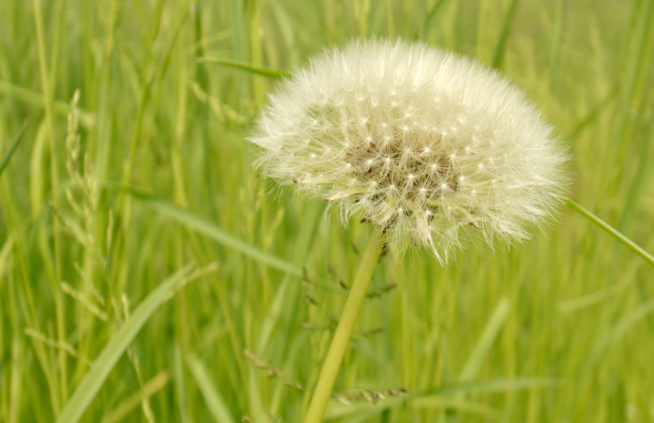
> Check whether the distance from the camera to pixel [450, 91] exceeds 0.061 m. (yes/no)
Yes.
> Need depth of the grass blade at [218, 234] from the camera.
15.8 cm.
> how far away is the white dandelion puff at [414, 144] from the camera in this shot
13.9 cm.
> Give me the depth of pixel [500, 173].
14.0 cm.
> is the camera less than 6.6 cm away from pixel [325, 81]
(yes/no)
No.
